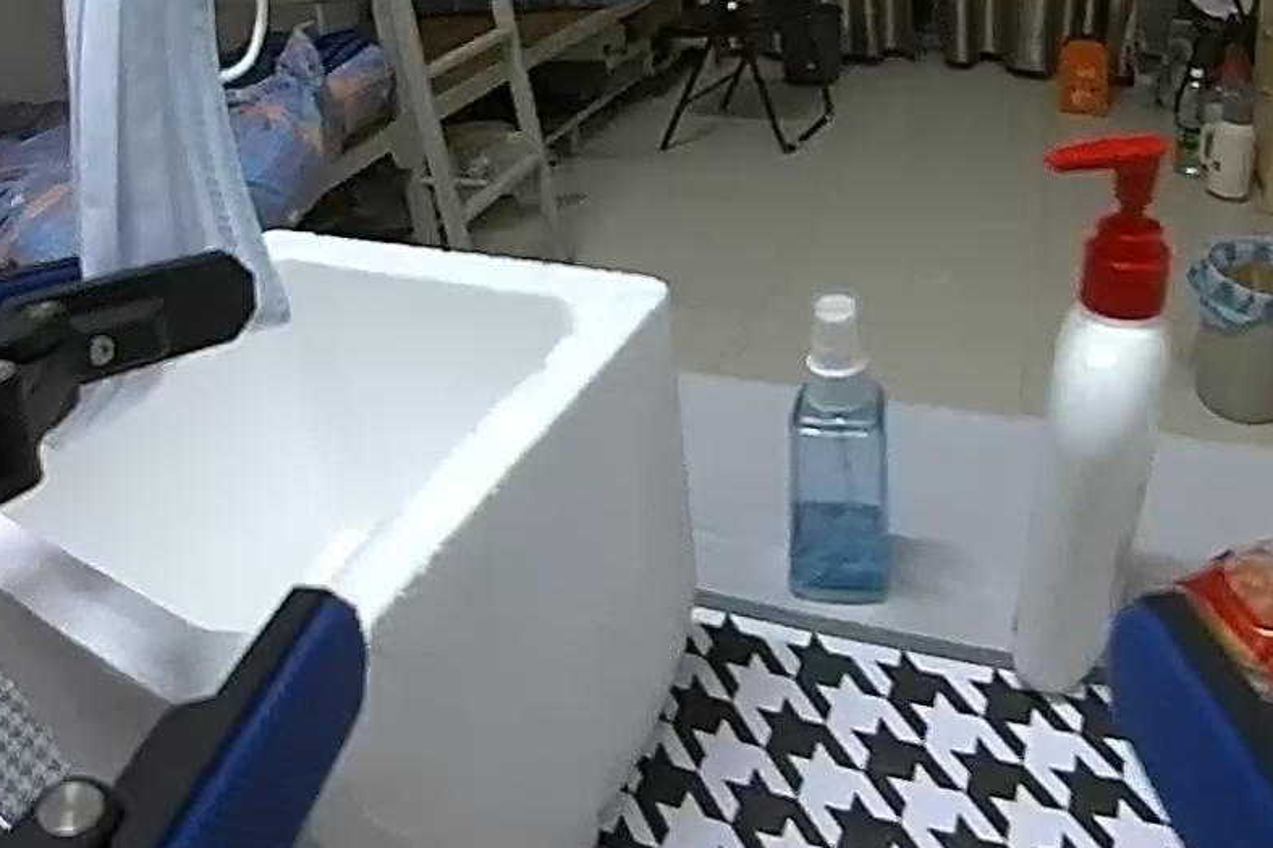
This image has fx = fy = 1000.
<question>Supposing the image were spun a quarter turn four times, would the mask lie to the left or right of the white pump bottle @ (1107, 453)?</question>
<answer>left</answer>
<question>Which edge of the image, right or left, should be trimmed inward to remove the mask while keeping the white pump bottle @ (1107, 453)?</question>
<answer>left</answer>
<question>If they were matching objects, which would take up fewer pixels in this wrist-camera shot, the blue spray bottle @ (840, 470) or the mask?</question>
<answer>the blue spray bottle</answer>
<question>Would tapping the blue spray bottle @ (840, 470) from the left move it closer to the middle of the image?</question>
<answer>no</answer>
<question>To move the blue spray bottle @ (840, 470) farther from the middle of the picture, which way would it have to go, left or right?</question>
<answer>right</answer>
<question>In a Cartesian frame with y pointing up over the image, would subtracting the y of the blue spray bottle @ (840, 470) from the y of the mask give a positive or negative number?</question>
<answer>positive</answer>
